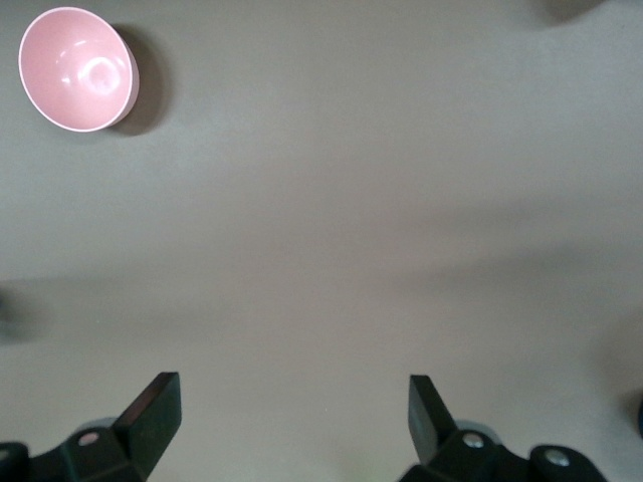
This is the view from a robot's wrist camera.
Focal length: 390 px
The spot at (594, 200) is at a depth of 19.9 in.
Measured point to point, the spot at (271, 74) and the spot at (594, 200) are 17.7 in apart.
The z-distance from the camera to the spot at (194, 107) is 19.8 in.
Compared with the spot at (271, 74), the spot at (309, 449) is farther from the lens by 5.2 in.
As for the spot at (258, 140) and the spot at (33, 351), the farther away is the spot at (33, 351).
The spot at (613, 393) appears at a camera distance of 22.5 in.
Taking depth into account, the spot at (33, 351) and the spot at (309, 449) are 18.2 in apart.
